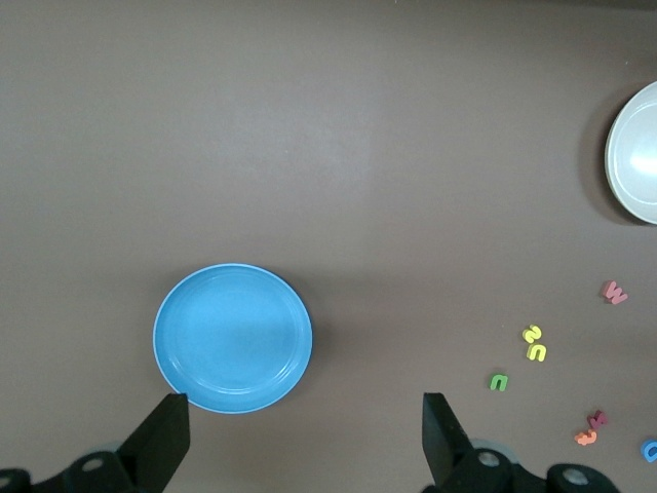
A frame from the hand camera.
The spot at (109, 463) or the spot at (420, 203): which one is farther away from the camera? spot at (420, 203)
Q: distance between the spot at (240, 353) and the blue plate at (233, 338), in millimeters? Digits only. 23
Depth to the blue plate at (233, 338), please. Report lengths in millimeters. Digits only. 525
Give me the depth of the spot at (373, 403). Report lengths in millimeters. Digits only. 561
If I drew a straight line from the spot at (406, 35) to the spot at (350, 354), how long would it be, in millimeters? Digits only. 424
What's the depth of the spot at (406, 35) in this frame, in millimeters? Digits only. 501
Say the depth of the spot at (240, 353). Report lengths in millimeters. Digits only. 528
